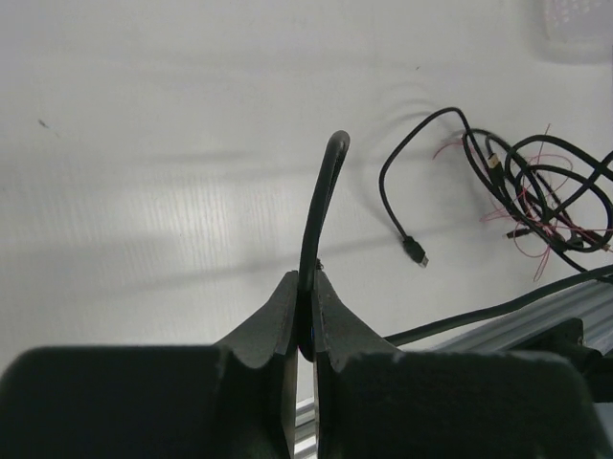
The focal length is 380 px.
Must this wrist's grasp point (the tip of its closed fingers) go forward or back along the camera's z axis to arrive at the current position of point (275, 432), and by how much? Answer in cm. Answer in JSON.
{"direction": "back", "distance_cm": 8.5}

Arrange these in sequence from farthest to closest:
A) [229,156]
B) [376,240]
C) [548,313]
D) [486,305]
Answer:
[548,313]
[486,305]
[376,240]
[229,156]

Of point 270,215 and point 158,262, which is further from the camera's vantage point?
point 270,215

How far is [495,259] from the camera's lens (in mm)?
474

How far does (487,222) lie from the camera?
1.512 ft

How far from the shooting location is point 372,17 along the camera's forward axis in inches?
14.54

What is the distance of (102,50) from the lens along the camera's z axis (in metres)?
0.273

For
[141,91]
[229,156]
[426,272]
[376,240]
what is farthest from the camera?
[426,272]

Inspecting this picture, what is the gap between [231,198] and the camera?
0.322 m

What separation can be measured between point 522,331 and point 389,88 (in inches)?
15.27

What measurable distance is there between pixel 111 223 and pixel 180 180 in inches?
2.43

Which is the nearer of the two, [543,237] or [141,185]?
[141,185]

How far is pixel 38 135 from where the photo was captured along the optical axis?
261 mm

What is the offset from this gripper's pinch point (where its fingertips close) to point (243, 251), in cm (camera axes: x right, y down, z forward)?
(-4.4, -0.9, 18.0)

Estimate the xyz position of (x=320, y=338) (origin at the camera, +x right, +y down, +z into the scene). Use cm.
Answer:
(0.6, 2.1, 8.0)

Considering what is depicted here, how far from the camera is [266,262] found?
340mm

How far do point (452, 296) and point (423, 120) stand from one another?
0.695ft

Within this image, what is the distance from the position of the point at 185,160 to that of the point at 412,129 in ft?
0.809

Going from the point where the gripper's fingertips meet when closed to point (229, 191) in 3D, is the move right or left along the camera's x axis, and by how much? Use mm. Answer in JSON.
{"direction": "left", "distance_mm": 55}

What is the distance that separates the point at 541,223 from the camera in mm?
411

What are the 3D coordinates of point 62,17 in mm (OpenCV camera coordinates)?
(-163, -161, 262)

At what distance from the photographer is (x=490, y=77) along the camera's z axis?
44.9cm

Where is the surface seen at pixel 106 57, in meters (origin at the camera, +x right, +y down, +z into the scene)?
(-0.139, -0.139, 0.275)

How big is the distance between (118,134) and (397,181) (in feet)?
0.891

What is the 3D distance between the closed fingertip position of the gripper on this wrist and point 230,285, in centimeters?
18.7

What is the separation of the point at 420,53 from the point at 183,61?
0.259 meters

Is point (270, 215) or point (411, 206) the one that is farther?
point (411, 206)
